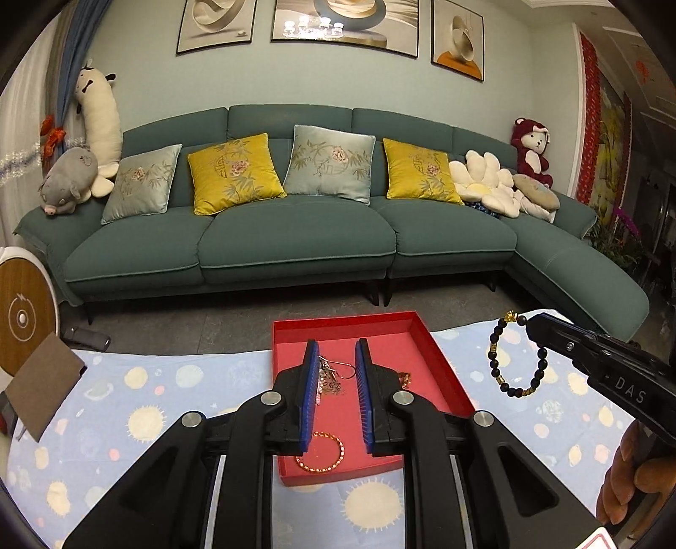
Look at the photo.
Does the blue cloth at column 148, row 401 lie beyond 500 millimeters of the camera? No
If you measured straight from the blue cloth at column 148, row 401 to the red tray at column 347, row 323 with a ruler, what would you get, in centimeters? 34.3 centimeters
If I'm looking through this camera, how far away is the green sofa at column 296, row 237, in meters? 0.862 meters
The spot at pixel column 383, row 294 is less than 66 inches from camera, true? Yes
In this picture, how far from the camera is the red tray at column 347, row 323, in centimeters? 41.9 centimeters
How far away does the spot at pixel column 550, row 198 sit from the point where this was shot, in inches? 51.3 inches
